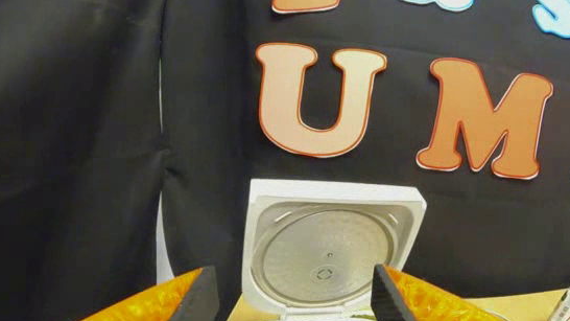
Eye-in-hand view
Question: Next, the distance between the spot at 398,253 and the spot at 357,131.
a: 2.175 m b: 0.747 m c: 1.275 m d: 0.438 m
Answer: d: 0.438 m

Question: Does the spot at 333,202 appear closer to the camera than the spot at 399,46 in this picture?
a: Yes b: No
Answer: a: Yes

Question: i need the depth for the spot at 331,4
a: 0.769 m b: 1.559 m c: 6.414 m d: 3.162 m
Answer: a: 0.769 m

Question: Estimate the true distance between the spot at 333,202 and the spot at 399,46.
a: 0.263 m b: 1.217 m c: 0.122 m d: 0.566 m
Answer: d: 0.566 m

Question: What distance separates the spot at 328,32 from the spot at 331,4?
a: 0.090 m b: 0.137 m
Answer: a: 0.090 m

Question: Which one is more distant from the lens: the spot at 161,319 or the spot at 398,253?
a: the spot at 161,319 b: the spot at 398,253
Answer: b: the spot at 398,253

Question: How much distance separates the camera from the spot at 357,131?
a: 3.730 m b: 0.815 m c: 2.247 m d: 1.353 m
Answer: b: 0.815 m

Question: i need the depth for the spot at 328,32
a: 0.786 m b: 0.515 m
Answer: a: 0.786 m

